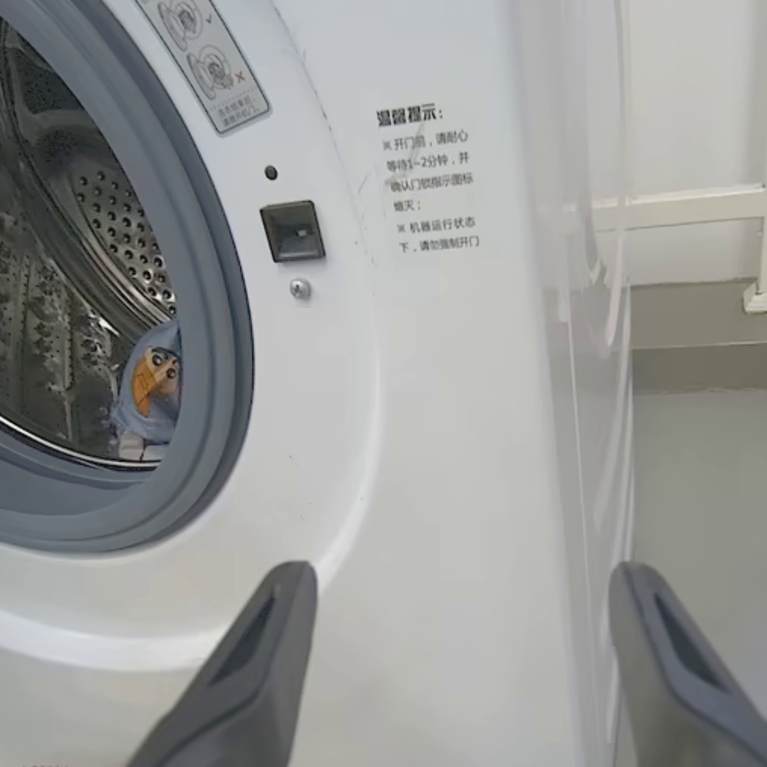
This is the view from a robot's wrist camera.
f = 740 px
Give me the longest visible dimension of the printed notice @ column 429, row 187.
roughly 4.7 cm
Edge to edge, how wide is the printed notice @ column 429, row 187?
roughly 3.0 cm
Report the depth value at the printed notice @ column 429, row 187.
roughly 23.7 cm
how far between the printed notice @ column 429, row 187 and the washing machine @ column 67, row 218
roughly 54.0 cm
